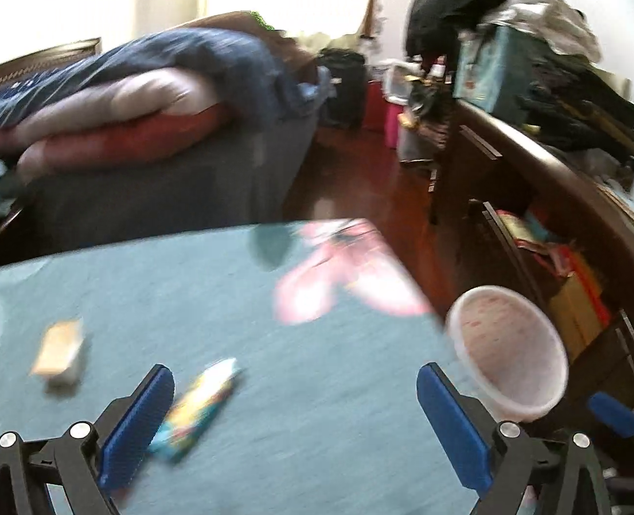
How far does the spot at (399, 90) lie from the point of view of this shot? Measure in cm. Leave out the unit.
197.5

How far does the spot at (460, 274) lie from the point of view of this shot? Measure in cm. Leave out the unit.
98.1

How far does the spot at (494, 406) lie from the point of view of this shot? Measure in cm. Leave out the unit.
27.4

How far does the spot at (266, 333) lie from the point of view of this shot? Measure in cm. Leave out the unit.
22.4

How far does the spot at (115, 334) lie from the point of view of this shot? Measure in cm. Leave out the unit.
19.9

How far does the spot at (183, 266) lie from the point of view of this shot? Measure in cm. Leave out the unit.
27.1

